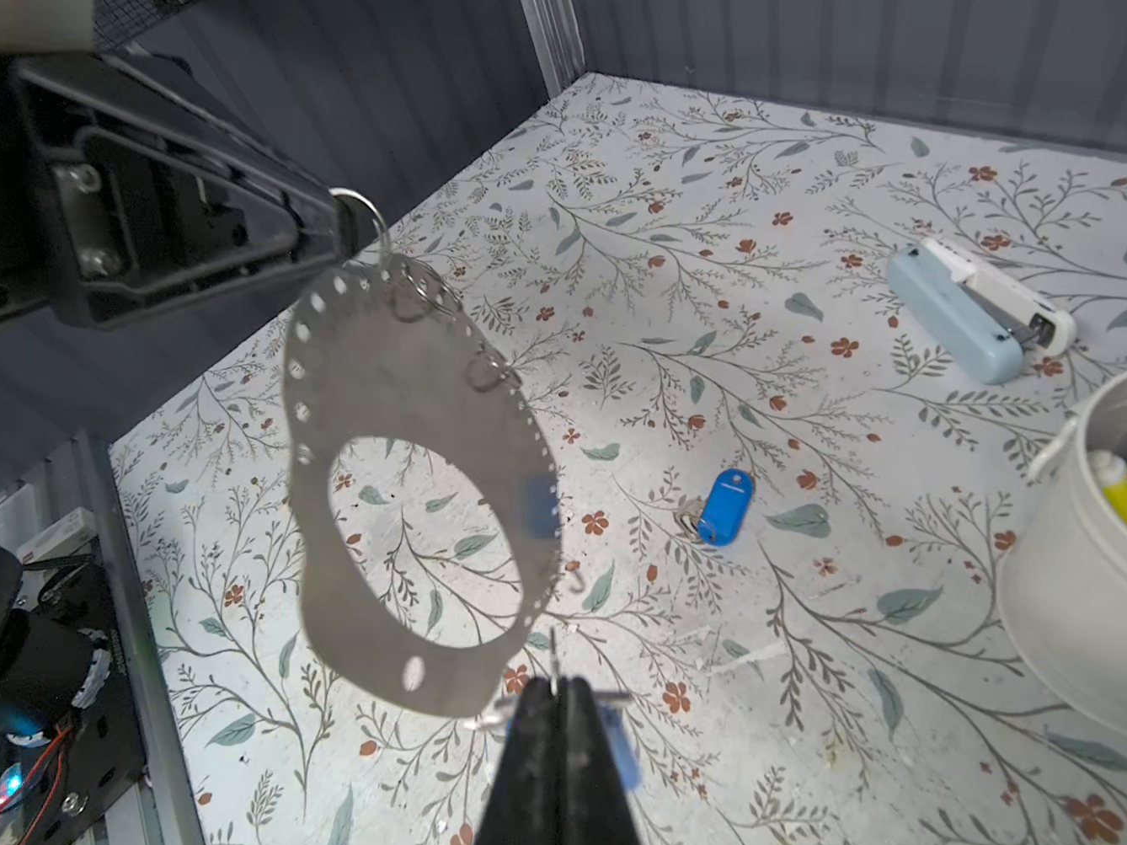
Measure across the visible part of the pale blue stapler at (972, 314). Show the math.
Physical size ≈ 5.6 cm
Opposite edges: (949, 351), (1000, 271)
Apparent size = √((1000 − 949)² + (351 − 271)²) = 95 px
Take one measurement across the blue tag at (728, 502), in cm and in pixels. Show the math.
Physical size ≈ 4.7 cm
Opposite edges: (711, 544), (741, 471)
Apparent size = √((741 − 711)² + (544 − 471)²) = 79 px
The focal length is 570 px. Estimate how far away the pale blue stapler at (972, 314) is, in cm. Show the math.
Depth = focal length × physical size / apparent size = 570 × 5.6 / 95 = 33.6 cm
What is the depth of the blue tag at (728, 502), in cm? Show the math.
Depth = focal length × physical size / apparent size = 570 × 4.7 / 79 = 33.9 cm
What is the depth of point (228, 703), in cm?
36.2
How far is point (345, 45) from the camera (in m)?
0.635
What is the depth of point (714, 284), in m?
0.456
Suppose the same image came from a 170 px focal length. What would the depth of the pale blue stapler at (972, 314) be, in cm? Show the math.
Depth = focal length × physical size / apparent size = 170 × 5.6 / 95 = 10.0 cm
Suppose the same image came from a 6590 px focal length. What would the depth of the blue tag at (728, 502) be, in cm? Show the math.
Depth = focal length × physical size / apparent size = 6590 × 4.7 / 79 = 392.1 cm
